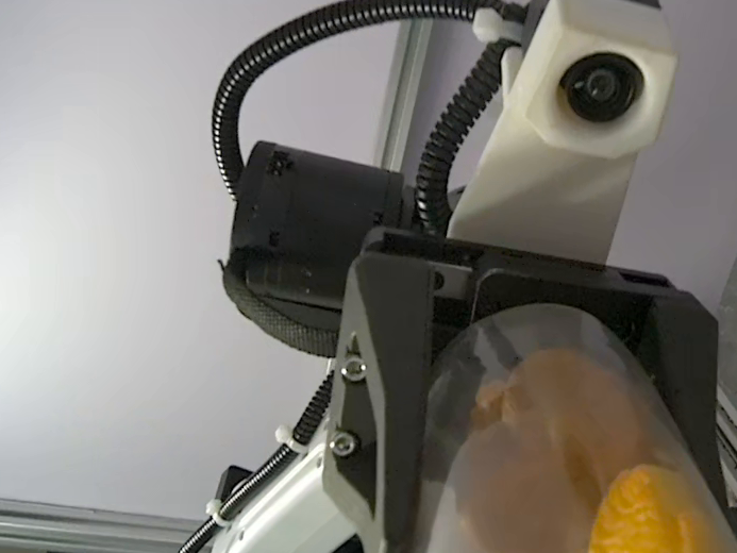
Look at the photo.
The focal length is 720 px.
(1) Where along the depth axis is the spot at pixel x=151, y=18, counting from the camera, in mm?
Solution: The spot at pixel x=151, y=18 sits about 687 mm away.
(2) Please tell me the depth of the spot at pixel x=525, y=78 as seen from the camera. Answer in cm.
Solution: Roughly 18.2 cm.
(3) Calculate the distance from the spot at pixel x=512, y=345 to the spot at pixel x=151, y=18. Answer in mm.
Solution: 588 mm
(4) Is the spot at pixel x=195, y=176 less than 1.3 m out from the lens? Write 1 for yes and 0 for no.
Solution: 1
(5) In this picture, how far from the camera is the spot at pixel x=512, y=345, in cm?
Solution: About 18.7 cm from the camera.
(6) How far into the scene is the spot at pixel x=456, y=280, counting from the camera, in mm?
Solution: Its depth is about 220 mm.
